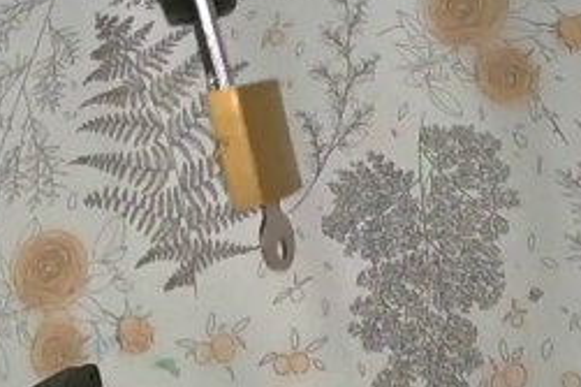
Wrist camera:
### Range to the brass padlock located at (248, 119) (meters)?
0.192 meters.

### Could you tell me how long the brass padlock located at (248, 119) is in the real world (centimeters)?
2.6 centimeters.

